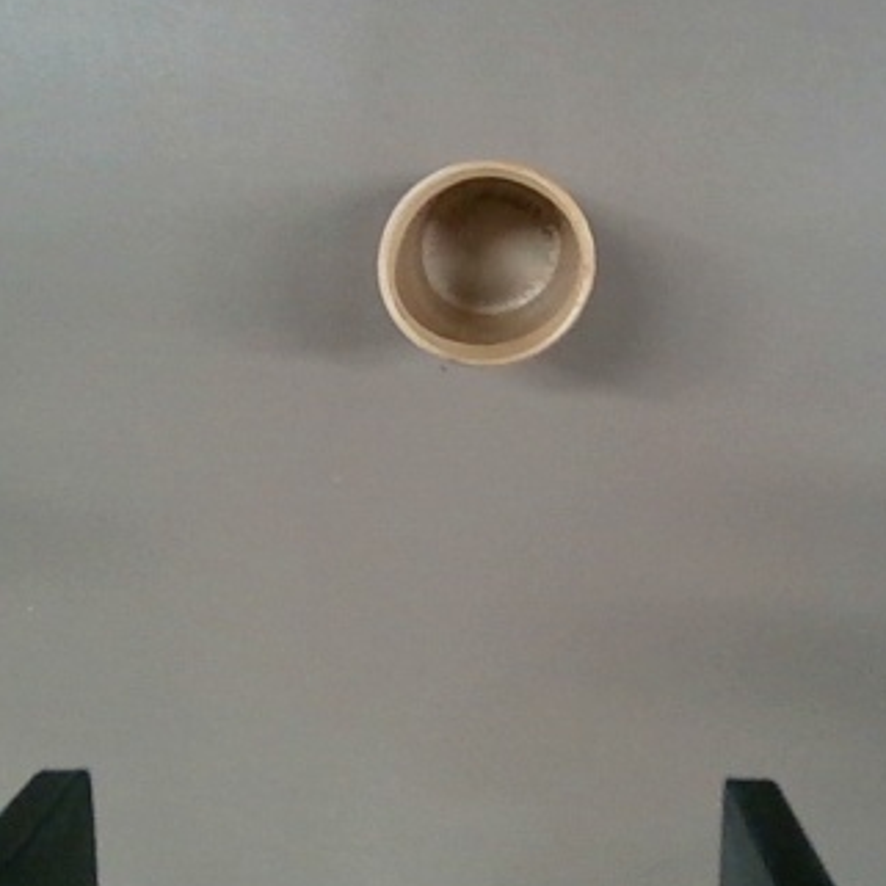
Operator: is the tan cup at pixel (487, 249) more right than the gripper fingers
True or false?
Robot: True.
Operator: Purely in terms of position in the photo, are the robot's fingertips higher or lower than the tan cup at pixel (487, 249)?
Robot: Lower.
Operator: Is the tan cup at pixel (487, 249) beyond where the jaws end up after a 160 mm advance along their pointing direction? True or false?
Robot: True.
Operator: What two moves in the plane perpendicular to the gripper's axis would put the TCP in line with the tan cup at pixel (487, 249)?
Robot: Right by 13 mm, then up by 97 mm.
